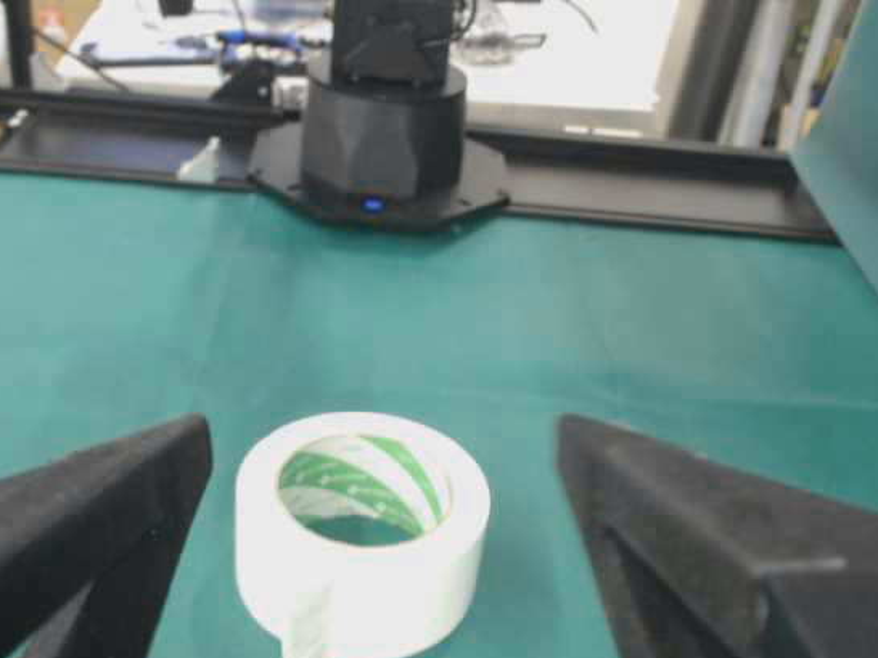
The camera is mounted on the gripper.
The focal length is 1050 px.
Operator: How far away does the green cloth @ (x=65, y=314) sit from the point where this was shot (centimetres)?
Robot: about 63.0 centimetres
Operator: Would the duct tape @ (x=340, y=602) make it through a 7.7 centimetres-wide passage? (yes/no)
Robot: no
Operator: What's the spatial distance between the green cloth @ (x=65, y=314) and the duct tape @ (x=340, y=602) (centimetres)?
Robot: about 31.6 centimetres
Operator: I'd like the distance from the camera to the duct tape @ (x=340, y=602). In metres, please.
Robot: about 0.403 metres
